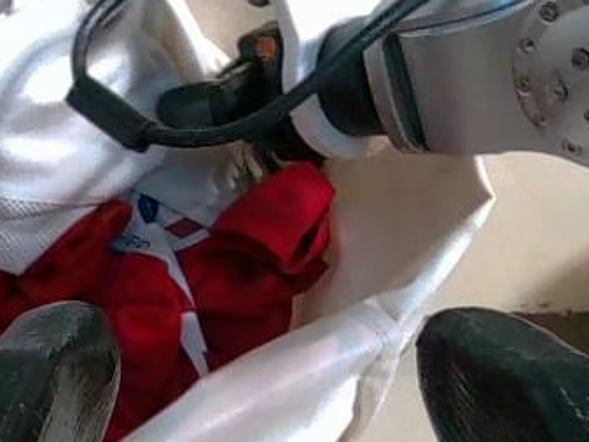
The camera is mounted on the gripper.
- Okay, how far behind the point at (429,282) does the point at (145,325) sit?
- 4.1 centimetres
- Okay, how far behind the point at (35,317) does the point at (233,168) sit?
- 28.3 centimetres
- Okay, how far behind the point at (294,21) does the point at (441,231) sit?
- 5.6 centimetres
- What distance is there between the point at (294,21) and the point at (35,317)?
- 17.9 centimetres
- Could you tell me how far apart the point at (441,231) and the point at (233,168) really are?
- 12.1 centimetres
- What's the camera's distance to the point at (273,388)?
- 23.1 centimetres
